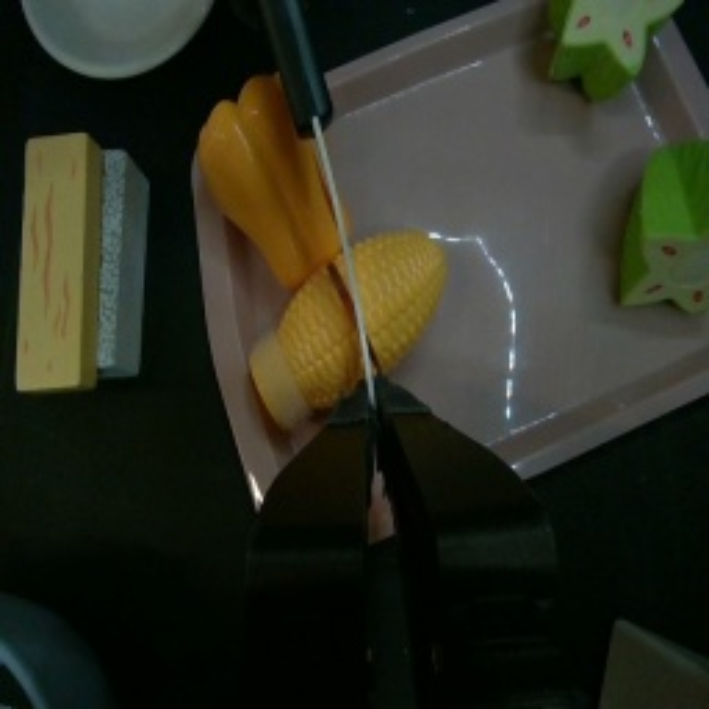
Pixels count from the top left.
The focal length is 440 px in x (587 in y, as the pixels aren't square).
depth from camera for the spot at pixel <272, 184>
(A) 14.7 cm
(B) 7.0 cm
Answer:
(A) 14.7 cm
Please tell me the depth of the spot at pixel <37, 181> as seen from the camera.
(A) 15.8 cm
(B) 10.2 cm
Answer:
(A) 15.8 cm
Work out how far the spot at pixel <610, 339> is from the camera's viewpoint.
(A) 12.6 cm
(B) 17.7 cm
(C) 35.0 cm
(D) 24.9 cm
Answer:
(B) 17.7 cm
Along the optical axis, what's the offset from the spot at pixel <477, 552> to the spot at pixel <660, 126>?
(A) 11.9 cm
(B) 22.1 cm
Answer:
(A) 11.9 cm
Depth to the spot at pixel <228, 594>, please.
(A) 16.6 cm
(B) 26.2 cm
Answer:
(A) 16.6 cm
How much distance separates the camera from the spot at pixel <654, 527>?
(A) 4.2 cm
(B) 8.4 cm
(C) 32.9 cm
(D) 16.6 cm
Answer:
(D) 16.6 cm
Based on this photo, what's the distance between the spot at pixel <477, 552> and the spot at pixel <272, 184>?
(A) 11.3 cm
(B) 5.5 cm
(C) 2.7 cm
(D) 22.9 cm
Answer:
(A) 11.3 cm
Estimate how far the spot at pixel <610, 339> lies from the spot at pixel <660, 126> in the physical scene.
(A) 1.7 cm
(B) 0.8 cm
(C) 7.8 cm
(D) 3.6 cm
Answer:
(C) 7.8 cm
